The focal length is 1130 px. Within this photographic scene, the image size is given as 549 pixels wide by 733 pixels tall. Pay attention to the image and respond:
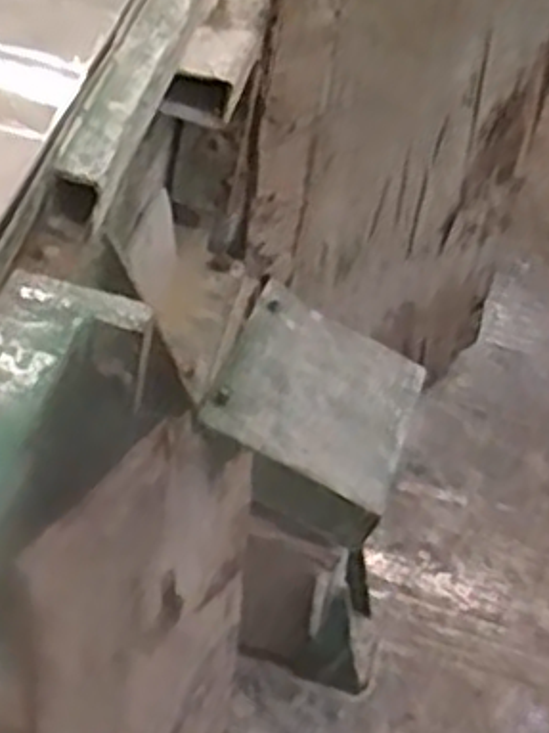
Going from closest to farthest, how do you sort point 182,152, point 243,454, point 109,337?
1. point 109,337
2. point 243,454
3. point 182,152

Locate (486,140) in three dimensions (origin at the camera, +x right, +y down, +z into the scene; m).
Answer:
(0.279, -0.297, 1.537)

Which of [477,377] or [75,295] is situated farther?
[477,377]

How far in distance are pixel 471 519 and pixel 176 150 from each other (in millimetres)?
699

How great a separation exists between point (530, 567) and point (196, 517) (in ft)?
2.552

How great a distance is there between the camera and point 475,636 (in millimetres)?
1480

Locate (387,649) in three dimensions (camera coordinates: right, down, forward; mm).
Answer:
(144, 362, 1440)

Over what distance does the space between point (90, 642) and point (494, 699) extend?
2.405ft

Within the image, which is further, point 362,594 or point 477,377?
point 477,377

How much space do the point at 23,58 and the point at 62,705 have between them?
505mm

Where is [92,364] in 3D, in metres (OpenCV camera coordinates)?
(-0.121, -0.001, 0.746)

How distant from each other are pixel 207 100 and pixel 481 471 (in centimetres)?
82.3

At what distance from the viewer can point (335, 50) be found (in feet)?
4.128

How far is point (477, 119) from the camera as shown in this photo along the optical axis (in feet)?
4.914

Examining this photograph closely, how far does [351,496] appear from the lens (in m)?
1.176

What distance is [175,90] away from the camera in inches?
40.86

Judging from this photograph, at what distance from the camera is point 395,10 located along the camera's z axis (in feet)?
4.205

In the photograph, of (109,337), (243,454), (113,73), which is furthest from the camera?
(243,454)

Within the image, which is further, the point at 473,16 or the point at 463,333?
the point at 463,333

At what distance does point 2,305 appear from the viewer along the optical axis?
755 millimetres

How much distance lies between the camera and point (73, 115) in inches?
33.12

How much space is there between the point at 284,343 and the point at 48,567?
55.7 cm

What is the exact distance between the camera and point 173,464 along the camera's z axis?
862 mm
